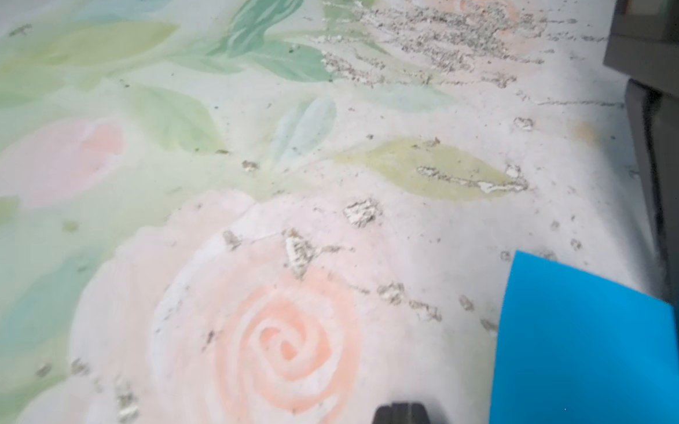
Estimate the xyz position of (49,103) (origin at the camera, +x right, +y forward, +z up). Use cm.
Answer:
(-10.4, 15.7, 3.7)

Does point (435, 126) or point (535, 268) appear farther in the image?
point (435, 126)

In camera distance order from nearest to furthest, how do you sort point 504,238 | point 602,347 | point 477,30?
point 602,347 → point 504,238 → point 477,30

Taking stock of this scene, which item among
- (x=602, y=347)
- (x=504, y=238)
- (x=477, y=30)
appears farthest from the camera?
(x=477, y=30)

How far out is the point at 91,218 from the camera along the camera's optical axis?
13.3cm

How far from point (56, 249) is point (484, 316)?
0.423ft

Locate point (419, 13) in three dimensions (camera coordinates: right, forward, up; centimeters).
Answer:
(4.0, 18.6, 9.2)

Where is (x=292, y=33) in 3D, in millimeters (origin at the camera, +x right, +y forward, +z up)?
(-20, 177, 75)

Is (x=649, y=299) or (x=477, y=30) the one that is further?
(x=477, y=30)

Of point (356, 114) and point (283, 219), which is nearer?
point (283, 219)

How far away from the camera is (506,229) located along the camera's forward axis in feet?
0.418

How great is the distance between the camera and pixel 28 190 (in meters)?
0.138

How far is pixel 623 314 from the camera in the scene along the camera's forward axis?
107 millimetres

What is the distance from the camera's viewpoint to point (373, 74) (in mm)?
164

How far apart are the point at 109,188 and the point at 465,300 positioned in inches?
4.70

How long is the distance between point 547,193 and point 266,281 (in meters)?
0.102

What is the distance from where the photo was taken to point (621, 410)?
0.096 metres

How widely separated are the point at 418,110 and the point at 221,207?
0.269 feet

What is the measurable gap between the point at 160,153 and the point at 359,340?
92 millimetres

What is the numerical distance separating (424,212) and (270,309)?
0.057 metres

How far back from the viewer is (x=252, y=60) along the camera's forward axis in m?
0.168

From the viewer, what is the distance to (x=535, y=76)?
0.165m

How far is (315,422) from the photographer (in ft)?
0.336
